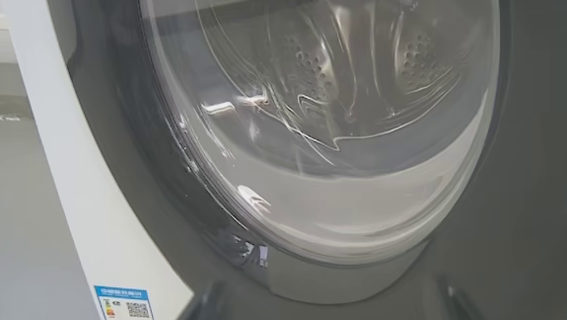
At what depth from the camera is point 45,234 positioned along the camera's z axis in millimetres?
917

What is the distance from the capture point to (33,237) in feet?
2.992

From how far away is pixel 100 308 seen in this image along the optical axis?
2.026 ft

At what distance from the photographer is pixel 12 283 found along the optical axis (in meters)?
0.803

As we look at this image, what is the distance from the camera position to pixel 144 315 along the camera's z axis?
24.08 inches

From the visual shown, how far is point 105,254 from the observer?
57.4 centimetres

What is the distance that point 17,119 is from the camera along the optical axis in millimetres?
1386
